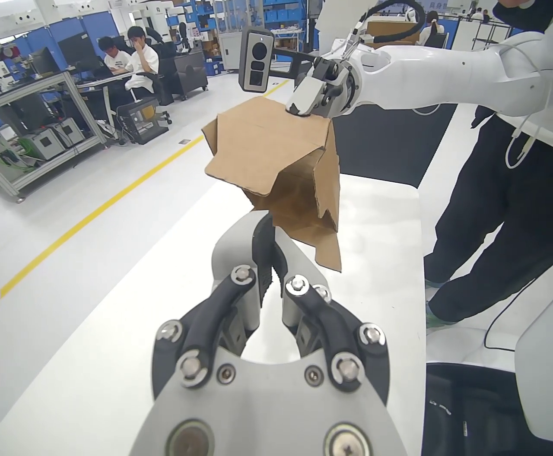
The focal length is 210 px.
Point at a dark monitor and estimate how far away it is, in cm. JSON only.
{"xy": [77, 49], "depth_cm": 196.3}
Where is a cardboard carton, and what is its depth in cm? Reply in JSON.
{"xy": [281, 157], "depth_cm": 13.1}
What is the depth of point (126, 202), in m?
1.748
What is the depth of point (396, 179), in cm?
112.3
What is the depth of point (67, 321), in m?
1.079
